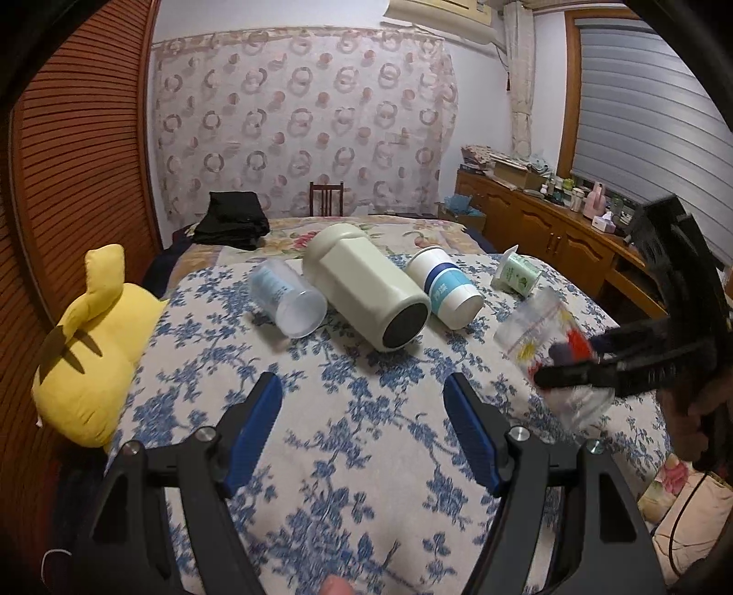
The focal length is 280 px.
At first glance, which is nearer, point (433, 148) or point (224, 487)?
point (224, 487)

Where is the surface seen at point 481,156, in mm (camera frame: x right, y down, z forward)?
(892, -1128, 1804)

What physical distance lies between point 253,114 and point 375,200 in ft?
3.705

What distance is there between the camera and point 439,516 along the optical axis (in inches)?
5.54

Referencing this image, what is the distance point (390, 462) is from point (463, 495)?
0.059m

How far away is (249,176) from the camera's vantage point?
1.720 meters

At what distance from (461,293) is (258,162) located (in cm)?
190.1

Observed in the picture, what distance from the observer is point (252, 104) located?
1.430 metres

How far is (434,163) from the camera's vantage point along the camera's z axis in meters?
1.952

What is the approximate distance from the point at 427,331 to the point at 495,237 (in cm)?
175.8

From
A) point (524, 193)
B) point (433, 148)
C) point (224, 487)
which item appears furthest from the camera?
point (433, 148)

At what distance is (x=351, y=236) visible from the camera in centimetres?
29.2

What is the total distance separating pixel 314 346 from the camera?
0.271 m

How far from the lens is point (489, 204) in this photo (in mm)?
1785

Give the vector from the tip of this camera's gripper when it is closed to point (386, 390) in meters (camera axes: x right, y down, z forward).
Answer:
(0.019, 0.039, 0.102)

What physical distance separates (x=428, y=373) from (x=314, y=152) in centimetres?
192.6

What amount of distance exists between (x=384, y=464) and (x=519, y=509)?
0.147 m

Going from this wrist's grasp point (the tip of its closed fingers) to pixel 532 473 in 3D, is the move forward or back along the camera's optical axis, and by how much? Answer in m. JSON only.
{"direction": "back", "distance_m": 0.076}

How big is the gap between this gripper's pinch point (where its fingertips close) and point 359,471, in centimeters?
8.9

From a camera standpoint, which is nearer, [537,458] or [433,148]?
[537,458]

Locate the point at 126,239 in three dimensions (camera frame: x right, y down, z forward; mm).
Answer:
(-842, -230, 710)

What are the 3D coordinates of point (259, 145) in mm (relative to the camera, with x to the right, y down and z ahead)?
(-718, -1089, 1615)

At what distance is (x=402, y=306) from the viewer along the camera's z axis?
232 mm

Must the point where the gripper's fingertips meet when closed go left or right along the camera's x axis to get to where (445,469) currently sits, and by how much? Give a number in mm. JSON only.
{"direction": "right", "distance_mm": 58}

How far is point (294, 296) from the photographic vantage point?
256mm

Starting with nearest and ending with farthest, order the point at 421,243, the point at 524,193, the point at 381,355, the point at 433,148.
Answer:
the point at 381,355 < the point at 421,243 < the point at 524,193 < the point at 433,148
